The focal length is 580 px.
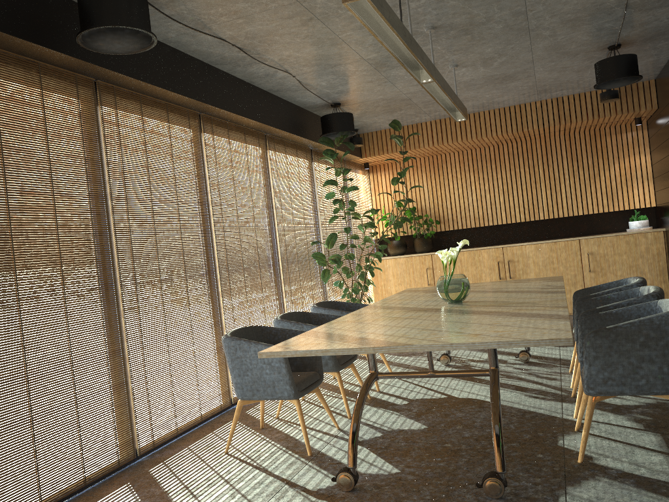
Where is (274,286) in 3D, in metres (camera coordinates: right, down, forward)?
(-0.74, 0.44, 7.15)

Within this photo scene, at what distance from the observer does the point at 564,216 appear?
10326 millimetres

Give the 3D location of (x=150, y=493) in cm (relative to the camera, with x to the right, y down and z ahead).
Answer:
(-125, 165, 393)

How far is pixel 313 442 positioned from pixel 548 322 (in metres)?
2.14

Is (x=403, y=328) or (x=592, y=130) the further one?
(x=592, y=130)

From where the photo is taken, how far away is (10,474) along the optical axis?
359 cm

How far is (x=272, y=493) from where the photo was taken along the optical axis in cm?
372

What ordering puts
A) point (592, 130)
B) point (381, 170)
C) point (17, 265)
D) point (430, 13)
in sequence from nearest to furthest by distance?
point (17, 265) < point (430, 13) < point (592, 130) < point (381, 170)

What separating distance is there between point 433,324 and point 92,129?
9.89 ft

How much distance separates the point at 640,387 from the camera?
11.6 feet

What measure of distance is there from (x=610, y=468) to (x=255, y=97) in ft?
16.8

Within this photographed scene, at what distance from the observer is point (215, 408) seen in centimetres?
571

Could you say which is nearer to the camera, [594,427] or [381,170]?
[594,427]

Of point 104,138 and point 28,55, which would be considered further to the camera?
point 104,138

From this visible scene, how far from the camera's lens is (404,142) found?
9973 mm

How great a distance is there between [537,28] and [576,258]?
4.81m

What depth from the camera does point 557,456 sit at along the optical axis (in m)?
3.79

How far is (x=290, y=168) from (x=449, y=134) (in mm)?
3160

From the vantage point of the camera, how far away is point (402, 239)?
37.4ft

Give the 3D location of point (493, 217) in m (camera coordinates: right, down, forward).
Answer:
(2.90, -0.60, 10.56)

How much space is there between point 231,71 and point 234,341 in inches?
120

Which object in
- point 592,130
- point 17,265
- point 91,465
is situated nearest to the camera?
point 17,265

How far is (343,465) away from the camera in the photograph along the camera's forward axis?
4.06 m
